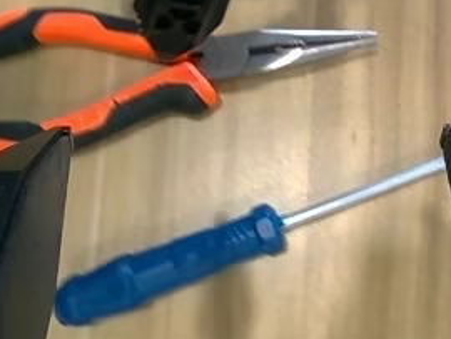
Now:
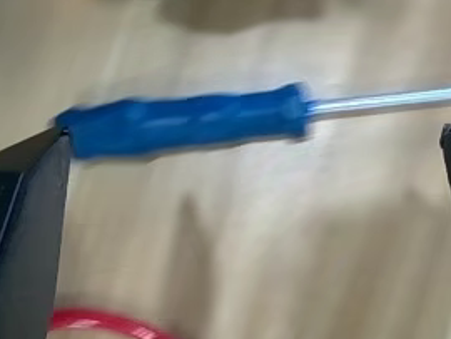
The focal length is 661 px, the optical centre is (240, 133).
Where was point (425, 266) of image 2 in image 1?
out of view
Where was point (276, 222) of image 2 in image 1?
[278, 337]
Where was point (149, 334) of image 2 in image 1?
out of view
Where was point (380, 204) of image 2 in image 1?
[367, 296]
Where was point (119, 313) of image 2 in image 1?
out of view
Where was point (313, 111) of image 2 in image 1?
[284, 225]
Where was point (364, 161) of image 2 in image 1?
[342, 259]
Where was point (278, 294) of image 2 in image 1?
out of view
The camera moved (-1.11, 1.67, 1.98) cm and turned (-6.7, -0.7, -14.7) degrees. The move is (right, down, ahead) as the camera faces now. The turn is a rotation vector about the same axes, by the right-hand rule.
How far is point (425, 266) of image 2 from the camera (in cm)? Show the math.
Same point in image 1: out of view, so can't triangulate
Depth by eye ≈ 21.4 cm
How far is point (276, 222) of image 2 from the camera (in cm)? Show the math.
Same point in image 1: (278, 337)
Lens distortion: small
Without the rotation = (278, 337) rotated by (6.7, 0.7, 14.7) degrees = (243, 260)
Disparity in y = 260 - 222 = 38 px
Pixels from centre = 260 - 133 = 127 px
Depth = (focal length * move down - pixels from centre * move ahead) / disparity = (661 * 1.67 - 127 * 1.98) / 38 = (1103.87 - 251.46) / 38 = 852.41 / 38 = 22.4 cm
